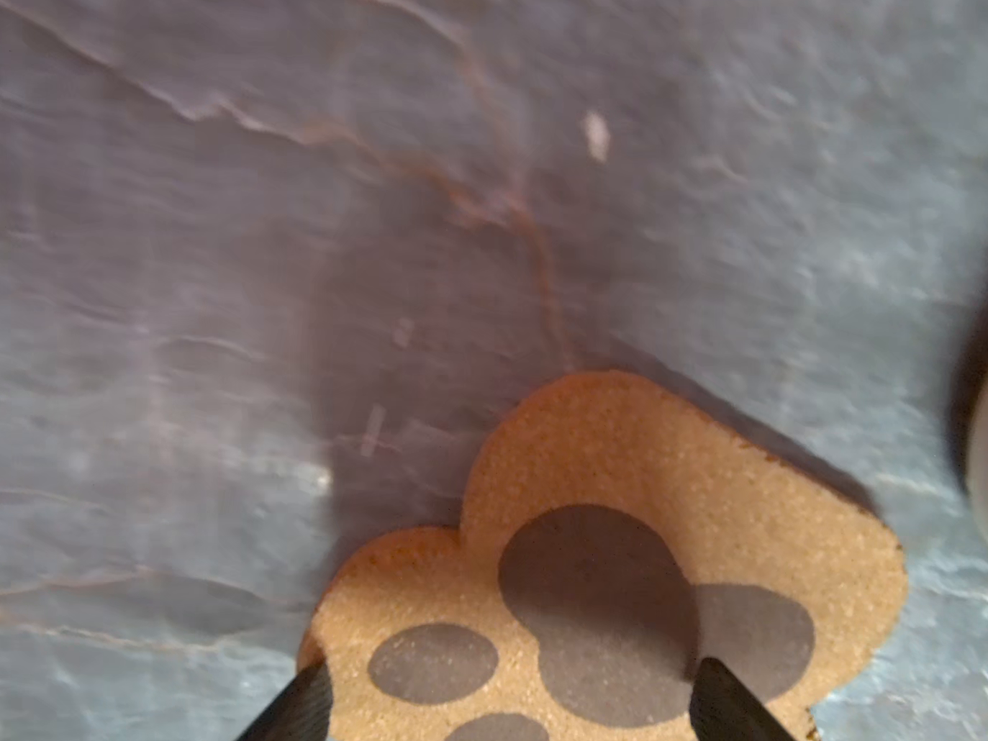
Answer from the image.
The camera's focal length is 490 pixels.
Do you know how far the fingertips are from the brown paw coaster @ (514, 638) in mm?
Roughly 9mm.
